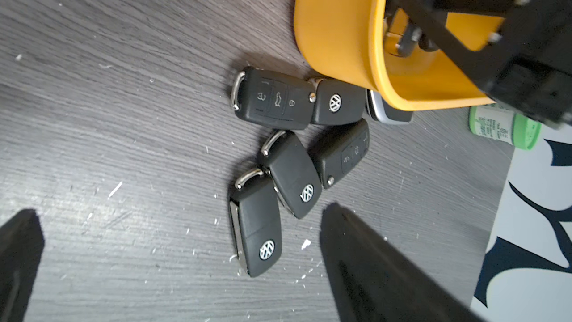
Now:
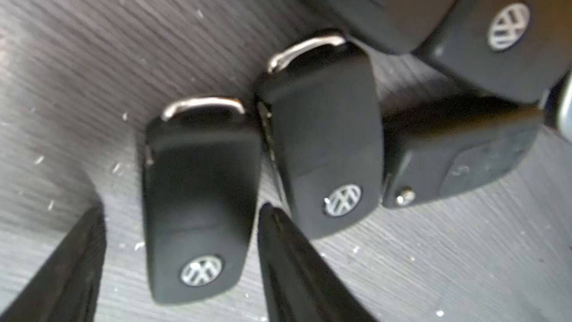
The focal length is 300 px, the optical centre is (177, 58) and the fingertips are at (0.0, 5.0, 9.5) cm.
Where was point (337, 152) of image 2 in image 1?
[298, 174]
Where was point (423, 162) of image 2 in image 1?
[330, 162]
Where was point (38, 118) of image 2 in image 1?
[185, 212]
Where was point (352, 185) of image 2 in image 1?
[308, 185]
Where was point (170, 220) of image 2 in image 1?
[249, 231]
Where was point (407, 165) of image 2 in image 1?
[325, 166]
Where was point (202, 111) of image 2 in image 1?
[249, 180]
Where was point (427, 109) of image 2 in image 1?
[323, 140]
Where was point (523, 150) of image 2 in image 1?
[366, 139]
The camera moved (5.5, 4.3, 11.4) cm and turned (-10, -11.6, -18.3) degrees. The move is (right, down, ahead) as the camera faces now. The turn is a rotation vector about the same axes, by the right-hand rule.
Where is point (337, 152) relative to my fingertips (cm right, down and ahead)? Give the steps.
In image 1: (298, 174)
Lens distortion: small, but non-square pixels can throw off triangulation
Depth ≈ 8.3 cm
Right of the camera ≈ 4.4 cm
Down from the camera ≈ 2.4 cm
Offset = (right, down, depth) − fingertips = (4.4, 2.4, 8.3) − (0.0, 5.0, 9.5) = (4.4, -2.6, -1.2) cm
Between the fingers? no
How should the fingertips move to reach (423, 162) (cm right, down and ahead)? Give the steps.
In image 1: (330, 162)
Lens distortion: small
Without the rotation = (330, 162) rotated by (10, 11.6, 18.3) degrees = (366, 170)
Disparity in x = 366 − 423 = -57 px
Pixels from centre = 366 − 177 = 189 px
Depth = (focal length × move right − pixels from centre × move ahead) ÷ disparity = (300 × 5.5 − 189 × 11.4) ÷ (-57) = (1650 − 2154.6) ÷ (-57) = -504.6 ÷ (-57) = 8.9 cm
Right of the camera = (x − centre x) × depth ÷ focal length = (423 − 177) × 8.9 ÷ 300 = 7.3 cm
Down from the camera = (y − centre y) × depth ÷ focal length = (162 − 58) × 8.9 ÷ 300 = 3.1 cm
Offset = (right, down, depth) − fingertips = (7.3, 3.1, 8.9) − (0.0, 5.0, 9.5) = (7.3, -1.9, -0.6) cm
Between the fingers? no
